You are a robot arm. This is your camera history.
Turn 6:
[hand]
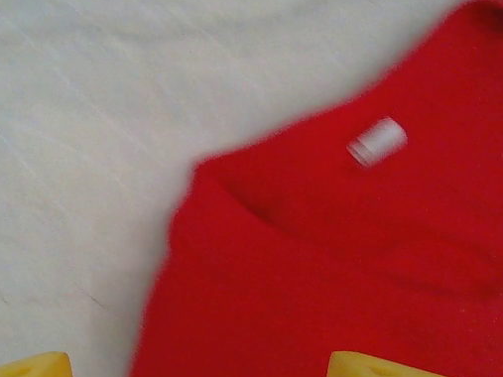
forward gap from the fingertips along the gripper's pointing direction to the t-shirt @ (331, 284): 7.3 cm
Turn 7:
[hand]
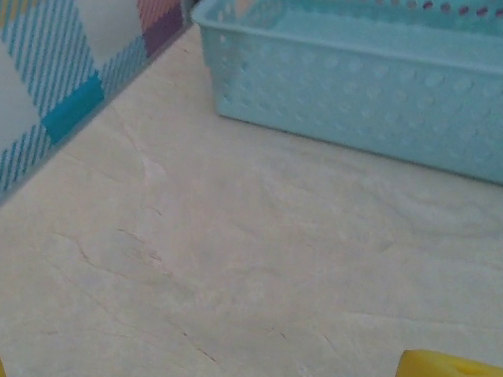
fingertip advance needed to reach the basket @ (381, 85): 18.5 cm
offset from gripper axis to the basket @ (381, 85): Right by 11.4 cm; up by 4.5 cm
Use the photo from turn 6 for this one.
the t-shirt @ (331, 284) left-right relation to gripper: Right
